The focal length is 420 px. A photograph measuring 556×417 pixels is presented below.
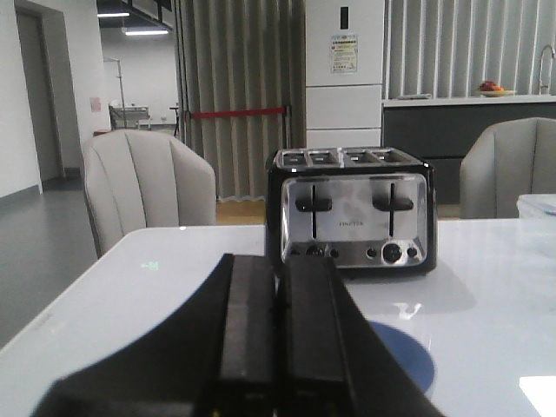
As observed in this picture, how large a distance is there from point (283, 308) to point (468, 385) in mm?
405

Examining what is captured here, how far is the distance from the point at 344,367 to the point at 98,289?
0.650 m

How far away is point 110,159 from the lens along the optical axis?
1.509 meters

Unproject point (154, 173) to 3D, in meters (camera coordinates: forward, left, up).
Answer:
(1.624, 0.474, 0.061)

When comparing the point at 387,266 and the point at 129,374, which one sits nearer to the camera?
the point at 129,374

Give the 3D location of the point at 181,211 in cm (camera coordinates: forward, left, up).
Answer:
(168.1, 38.5, -8.8)

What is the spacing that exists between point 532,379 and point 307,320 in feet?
1.454

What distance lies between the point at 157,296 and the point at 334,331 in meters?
0.581

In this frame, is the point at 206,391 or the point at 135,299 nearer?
the point at 206,391

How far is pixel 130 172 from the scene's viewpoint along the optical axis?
5.185 ft

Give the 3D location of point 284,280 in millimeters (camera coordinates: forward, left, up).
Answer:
(105, -1, -22)

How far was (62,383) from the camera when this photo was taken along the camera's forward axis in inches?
2.45

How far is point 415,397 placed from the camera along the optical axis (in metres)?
0.068

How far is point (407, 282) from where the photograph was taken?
63.9 cm

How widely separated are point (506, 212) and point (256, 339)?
1.809 meters

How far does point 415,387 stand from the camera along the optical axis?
0.071m

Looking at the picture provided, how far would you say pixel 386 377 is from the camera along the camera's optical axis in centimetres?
7.2

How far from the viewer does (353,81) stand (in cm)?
334.9

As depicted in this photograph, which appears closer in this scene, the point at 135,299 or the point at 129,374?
the point at 129,374

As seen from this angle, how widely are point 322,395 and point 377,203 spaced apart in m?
0.568

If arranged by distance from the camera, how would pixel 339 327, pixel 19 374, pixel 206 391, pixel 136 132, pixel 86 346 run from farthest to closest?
pixel 136 132 → pixel 86 346 → pixel 19 374 → pixel 339 327 → pixel 206 391

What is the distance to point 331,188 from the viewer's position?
62.1 cm

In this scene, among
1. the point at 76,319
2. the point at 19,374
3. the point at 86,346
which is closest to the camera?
the point at 19,374
